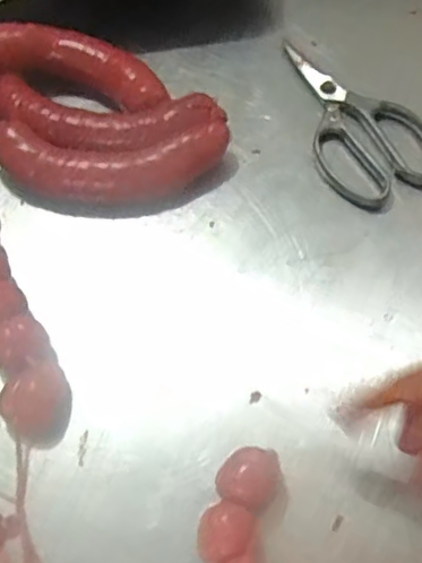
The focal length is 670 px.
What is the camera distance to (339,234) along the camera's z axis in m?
0.528

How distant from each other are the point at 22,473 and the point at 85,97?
12.60 inches

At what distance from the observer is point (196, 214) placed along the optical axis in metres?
0.549

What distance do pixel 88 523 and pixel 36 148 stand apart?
28.3 centimetres

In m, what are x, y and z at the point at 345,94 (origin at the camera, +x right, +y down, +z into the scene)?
(0.119, -0.166, 0.579)

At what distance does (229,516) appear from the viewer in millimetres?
409

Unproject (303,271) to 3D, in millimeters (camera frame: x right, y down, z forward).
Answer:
(72, -8, 522)

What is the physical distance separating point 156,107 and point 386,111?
20.2 cm

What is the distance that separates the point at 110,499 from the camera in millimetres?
448

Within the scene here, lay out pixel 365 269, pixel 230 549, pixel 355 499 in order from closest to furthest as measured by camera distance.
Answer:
pixel 230 549 < pixel 355 499 < pixel 365 269

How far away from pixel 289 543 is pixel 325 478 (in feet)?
0.147

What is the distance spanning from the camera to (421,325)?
494 mm

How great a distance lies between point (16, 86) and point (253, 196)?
22.7cm

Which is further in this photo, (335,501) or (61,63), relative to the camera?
(61,63)

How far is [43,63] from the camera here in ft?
1.925

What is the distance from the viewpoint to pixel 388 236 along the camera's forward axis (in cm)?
52.3

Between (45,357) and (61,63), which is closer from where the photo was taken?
(45,357)

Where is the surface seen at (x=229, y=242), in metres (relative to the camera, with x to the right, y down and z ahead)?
(0.015, -0.032, 0.537)

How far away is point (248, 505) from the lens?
412 millimetres

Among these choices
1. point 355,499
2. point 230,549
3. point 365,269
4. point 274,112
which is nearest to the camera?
point 230,549

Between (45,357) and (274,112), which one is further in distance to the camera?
(274,112)

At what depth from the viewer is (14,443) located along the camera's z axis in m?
0.458

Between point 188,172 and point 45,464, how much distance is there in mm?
244
